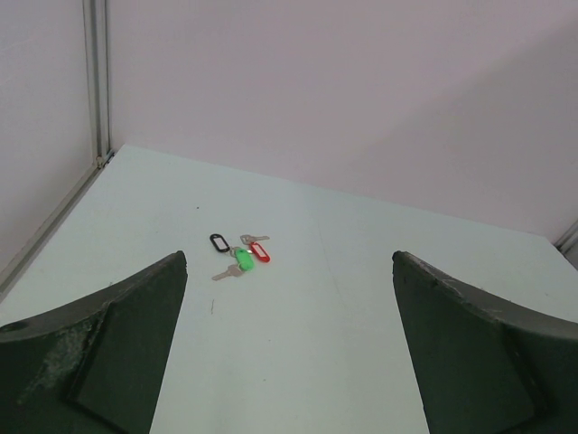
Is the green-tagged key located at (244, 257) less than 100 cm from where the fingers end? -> Yes
